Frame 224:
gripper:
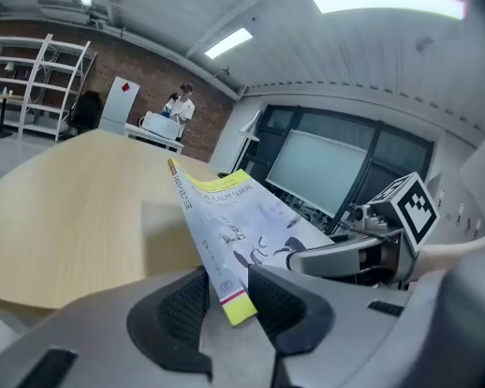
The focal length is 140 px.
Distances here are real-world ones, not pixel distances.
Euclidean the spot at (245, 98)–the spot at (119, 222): 4.45 m
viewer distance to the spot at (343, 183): 2.14 m
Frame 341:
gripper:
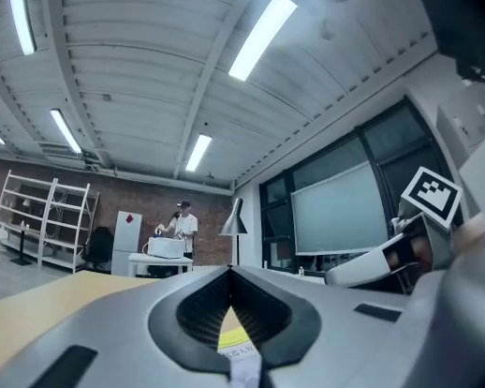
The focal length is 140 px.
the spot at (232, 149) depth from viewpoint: 2.92 m
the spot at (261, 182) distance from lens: 3.86 m
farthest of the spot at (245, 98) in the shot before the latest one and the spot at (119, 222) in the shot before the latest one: The spot at (245, 98) in the shot before the latest one
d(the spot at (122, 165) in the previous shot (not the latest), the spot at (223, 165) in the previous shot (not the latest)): 3.54 m
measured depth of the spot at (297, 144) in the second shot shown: 2.46 m
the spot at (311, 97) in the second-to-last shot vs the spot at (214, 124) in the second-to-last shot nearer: The spot at (311, 97) in the second-to-last shot
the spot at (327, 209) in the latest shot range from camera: 2.23 m
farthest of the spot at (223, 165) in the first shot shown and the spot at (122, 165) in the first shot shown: The spot at (223, 165) in the first shot shown
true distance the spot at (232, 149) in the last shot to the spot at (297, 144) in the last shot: 1.31 m
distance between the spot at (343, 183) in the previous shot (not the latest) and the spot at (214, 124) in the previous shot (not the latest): 3.61 m
